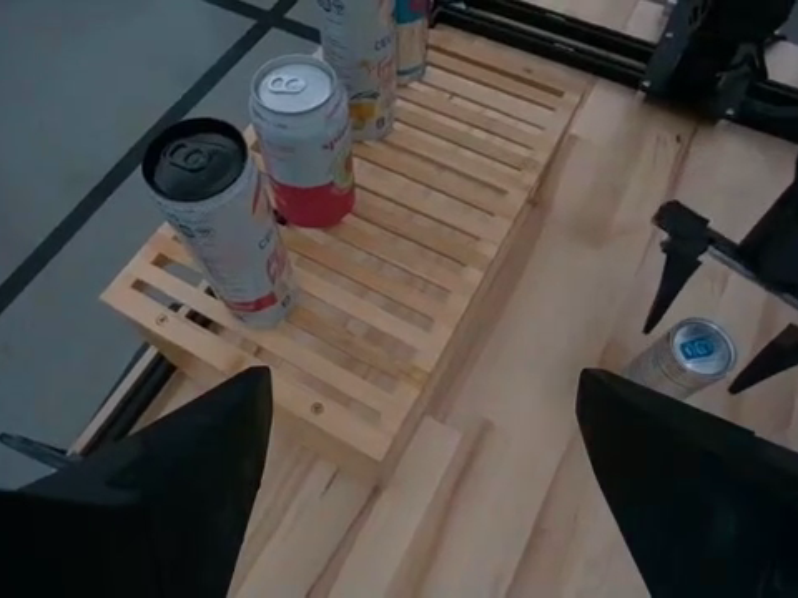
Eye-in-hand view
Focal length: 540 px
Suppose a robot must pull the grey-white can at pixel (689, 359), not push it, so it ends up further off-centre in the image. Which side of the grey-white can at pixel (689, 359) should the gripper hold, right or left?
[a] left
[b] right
b
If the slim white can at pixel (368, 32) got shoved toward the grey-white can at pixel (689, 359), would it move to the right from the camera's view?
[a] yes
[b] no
a
